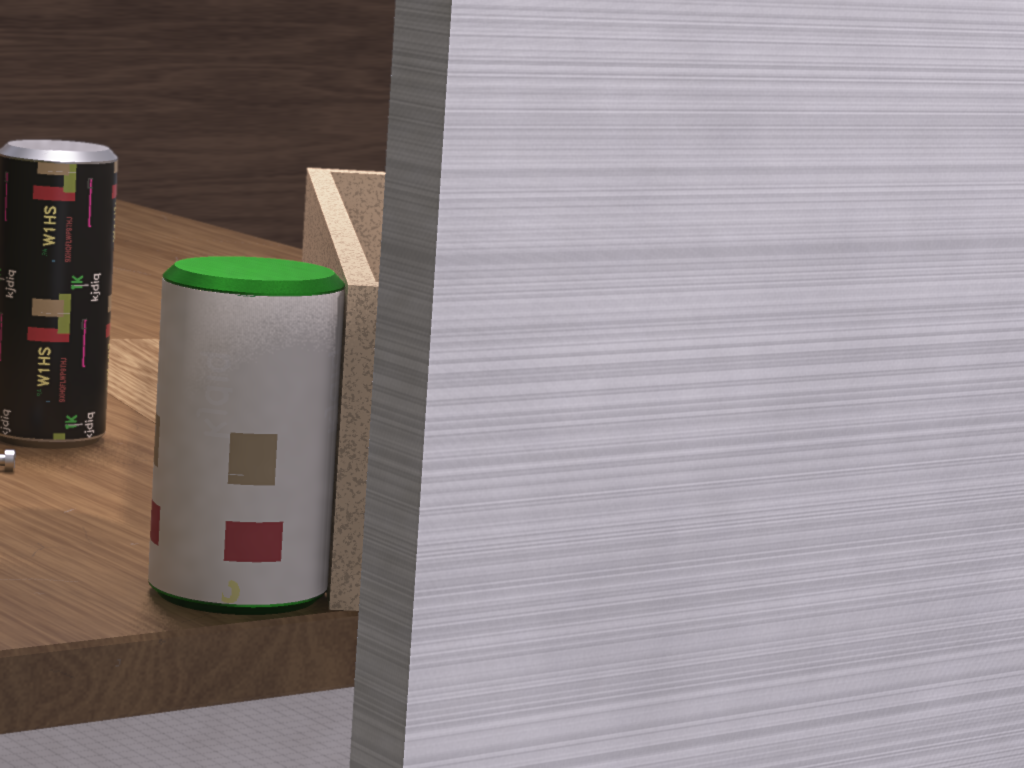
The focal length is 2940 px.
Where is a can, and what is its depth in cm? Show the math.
Pixel: (55, 291)
Edges: (58, 448), (59, 141)
Size in the image = sqrt((59 - 58)^2 + (448 - 141)^2) = 307 px
Actual size ≈ 13.7 cm
Distance from the camera = focal length * actual size / size in the image = 2940 * 13.7 / 307 = 131.2 cm
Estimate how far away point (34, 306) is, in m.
1.303
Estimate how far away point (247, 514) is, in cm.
104.8
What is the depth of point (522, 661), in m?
0.634
